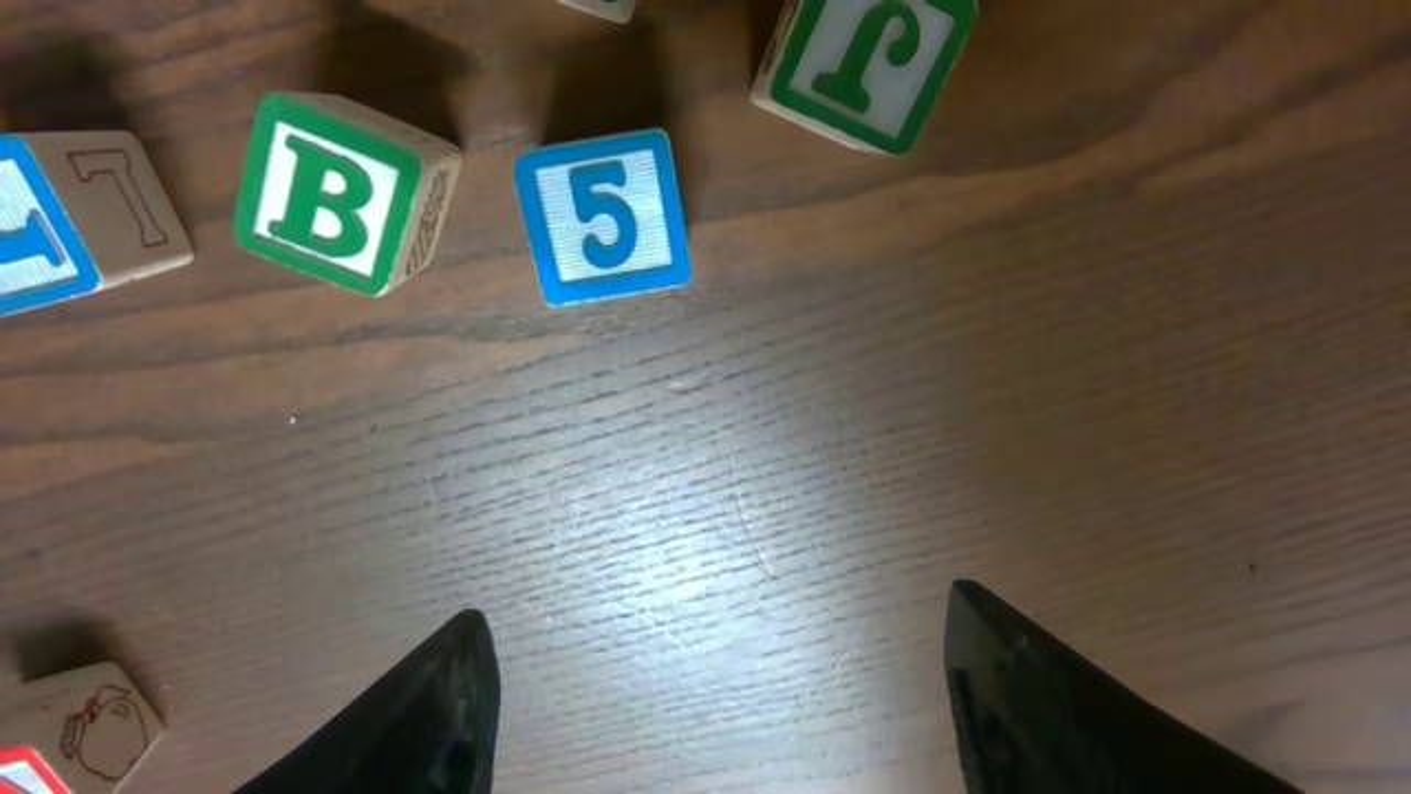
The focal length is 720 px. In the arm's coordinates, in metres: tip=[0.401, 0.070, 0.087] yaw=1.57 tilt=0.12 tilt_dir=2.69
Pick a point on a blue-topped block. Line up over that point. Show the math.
Blue-topped block: pixel (600, 190)
Going straight down, the gripper lands at: (681, 412)
Gap right in the picture ≈ -0.015 m
Gap up in the picture ≈ 0.057 m
Picture right, in the arm's axes = (cos(yaw), sin(yaw)) = (cos(1.57), sin(1.57)) = (0.001, 1.000)
Picture up, in the arm's axes = (-sin(yaw), cos(yaw)) = (-1.000, 0.001)
Move = gap right × picture right + gap up × picture up = -0.015 × (0.001, 1.000) + 0.057 × (-1.000, 0.001) = (-0.057, -0.015) m
Target = tip + move = (0.401, 0.070) + (-0.057, -0.015) = (0.344, 0.055) m
Distance to move = √((-0.057)² + (-0.015)²) = 0.059 m
Lined up before the move (within 0.02 m)? 0.059 ≥ 0.02, so no
